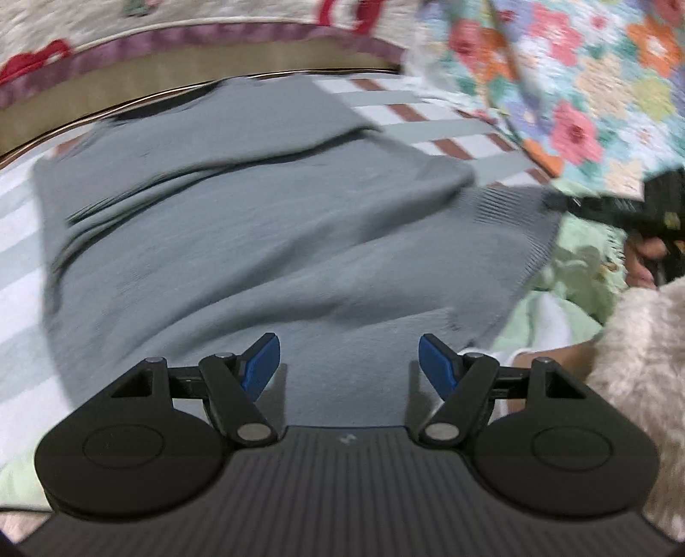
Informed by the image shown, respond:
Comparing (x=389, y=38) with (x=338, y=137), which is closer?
(x=338, y=137)

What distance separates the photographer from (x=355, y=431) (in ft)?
0.202

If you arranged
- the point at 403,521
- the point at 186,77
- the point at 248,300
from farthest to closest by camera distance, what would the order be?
the point at 186,77, the point at 248,300, the point at 403,521

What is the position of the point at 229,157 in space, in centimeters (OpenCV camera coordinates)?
(-14.3, -13.2, 35.8)

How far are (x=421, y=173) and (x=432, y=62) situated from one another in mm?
472

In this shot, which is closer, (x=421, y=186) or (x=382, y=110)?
(x=421, y=186)

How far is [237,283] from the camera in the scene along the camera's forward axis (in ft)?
0.906

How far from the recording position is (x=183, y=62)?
1.468ft

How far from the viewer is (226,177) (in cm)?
35.1

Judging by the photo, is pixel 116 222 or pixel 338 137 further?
pixel 338 137

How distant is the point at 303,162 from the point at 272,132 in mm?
68

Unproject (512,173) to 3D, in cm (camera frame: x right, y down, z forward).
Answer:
(34.2, -18.9, 57.7)

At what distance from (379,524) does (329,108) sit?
0.527 meters

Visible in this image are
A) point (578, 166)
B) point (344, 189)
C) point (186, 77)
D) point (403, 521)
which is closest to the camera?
point (403, 521)

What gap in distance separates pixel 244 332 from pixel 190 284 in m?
0.070

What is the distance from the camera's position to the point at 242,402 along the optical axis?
0.238ft

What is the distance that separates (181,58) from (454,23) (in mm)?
647

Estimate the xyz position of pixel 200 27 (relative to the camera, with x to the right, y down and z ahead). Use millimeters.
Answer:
(-257, -421, 404)

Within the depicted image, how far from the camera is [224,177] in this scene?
0.352 m

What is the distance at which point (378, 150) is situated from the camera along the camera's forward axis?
45.9 centimetres

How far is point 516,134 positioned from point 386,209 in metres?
0.554

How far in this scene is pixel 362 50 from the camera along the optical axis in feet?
2.130

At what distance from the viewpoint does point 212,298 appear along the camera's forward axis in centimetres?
26.3
